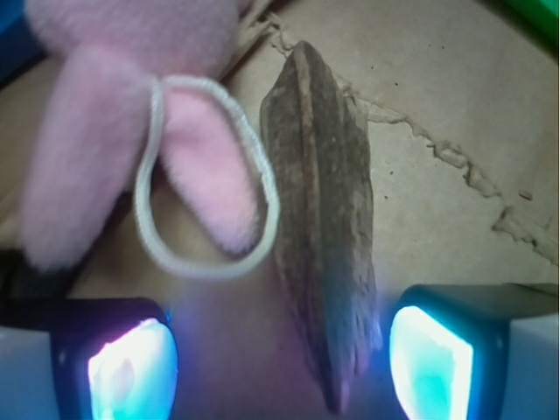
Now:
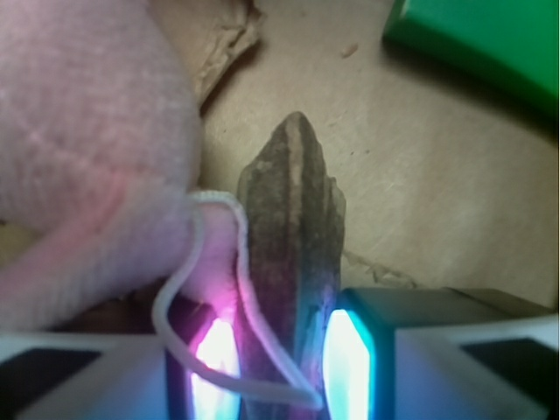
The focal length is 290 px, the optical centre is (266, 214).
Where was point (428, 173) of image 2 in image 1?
[493, 79]
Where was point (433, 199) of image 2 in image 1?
[496, 100]
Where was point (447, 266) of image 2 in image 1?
[503, 160]
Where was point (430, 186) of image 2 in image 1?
[494, 90]
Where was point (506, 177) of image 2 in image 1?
[555, 100]
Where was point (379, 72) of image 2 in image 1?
out of view
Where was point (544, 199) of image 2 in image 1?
out of view
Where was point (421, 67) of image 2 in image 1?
out of view
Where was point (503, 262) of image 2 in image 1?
[551, 170]
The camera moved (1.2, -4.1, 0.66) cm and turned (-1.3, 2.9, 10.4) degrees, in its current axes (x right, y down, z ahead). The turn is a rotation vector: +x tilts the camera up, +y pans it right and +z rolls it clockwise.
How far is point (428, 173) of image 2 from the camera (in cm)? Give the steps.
Same point in image 1: (493, 79)
Lens distortion: too large to triangulate
Depth ≈ 7.2 cm
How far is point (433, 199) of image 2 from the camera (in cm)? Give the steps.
Same point in image 1: (496, 100)
Lens distortion: too large to triangulate
Depth ≈ 7.2 cm
